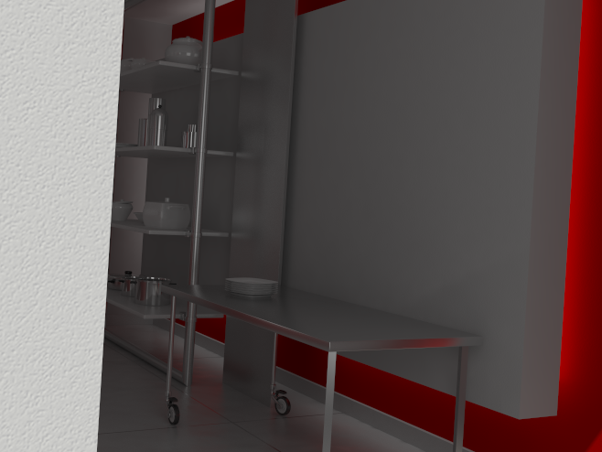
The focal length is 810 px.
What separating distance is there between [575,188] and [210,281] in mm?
2737

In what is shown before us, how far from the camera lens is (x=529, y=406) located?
3.14 m

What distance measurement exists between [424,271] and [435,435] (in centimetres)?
87

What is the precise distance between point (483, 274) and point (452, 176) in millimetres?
445

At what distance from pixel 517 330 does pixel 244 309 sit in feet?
3.61

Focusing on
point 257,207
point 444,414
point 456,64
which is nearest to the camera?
point 456,64

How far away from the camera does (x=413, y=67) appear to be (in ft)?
12.1

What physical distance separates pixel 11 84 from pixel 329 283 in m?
3.52

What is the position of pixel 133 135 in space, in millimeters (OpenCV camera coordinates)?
(-1427, -766, 6798)

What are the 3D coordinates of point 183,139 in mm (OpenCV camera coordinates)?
(-739, -543, 5046)

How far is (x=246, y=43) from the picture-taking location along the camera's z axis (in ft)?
16.2

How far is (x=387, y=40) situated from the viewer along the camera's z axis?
3.86 m

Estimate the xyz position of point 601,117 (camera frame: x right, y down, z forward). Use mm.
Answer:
(1154, -419, 3205)

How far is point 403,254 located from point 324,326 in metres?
0.70

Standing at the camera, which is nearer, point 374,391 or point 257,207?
point 374,391

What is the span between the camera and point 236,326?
16.1 ft

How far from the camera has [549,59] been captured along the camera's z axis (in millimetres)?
3091

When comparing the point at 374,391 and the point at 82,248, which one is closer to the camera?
the point at 82,248

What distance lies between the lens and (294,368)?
16.5ft

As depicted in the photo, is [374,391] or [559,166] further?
[374,391]

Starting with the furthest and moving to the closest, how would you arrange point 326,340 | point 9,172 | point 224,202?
point 224,202 → point 326,340 → point 9,172

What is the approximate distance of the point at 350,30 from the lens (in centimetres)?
412

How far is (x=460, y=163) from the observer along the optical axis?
3.42m
